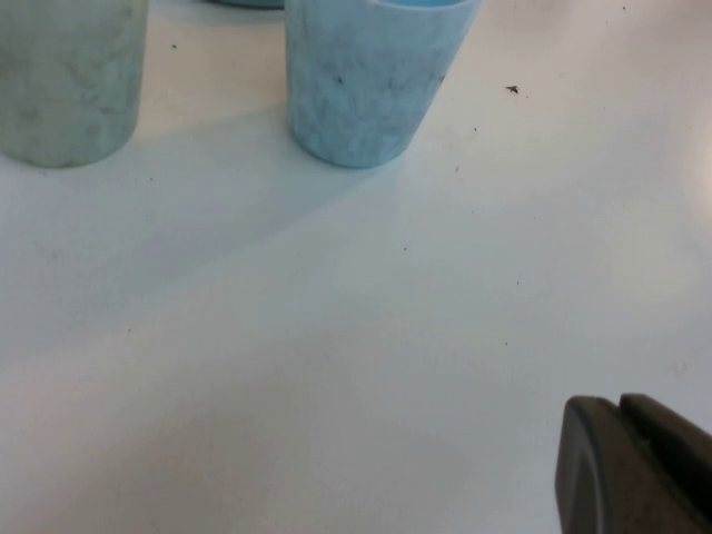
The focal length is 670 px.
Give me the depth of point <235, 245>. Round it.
0.26 meters.
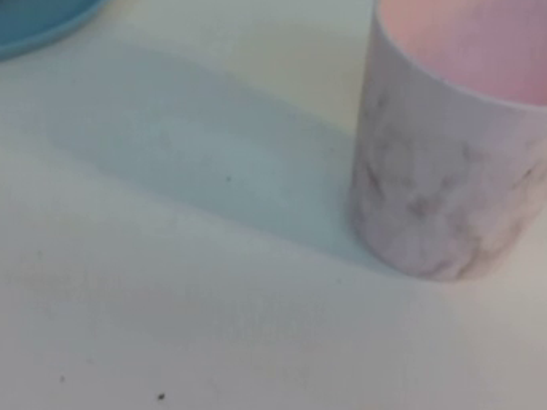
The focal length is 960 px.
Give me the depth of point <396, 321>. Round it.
0.33 meters.
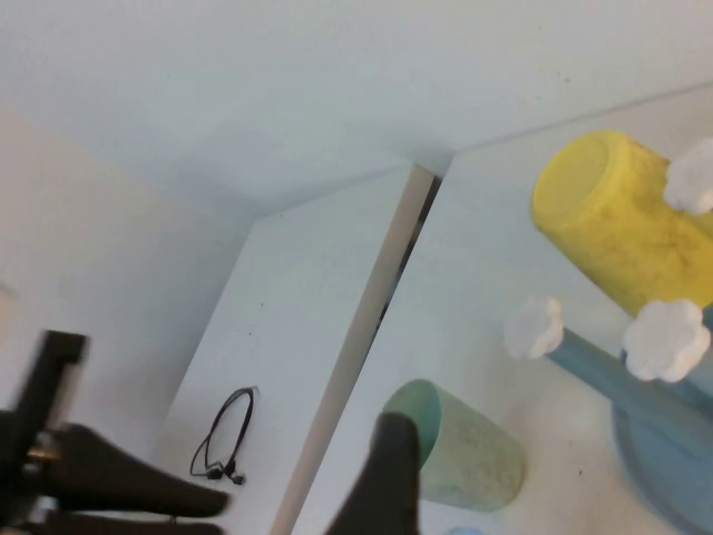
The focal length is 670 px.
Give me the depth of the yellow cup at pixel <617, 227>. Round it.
0.31 meters.
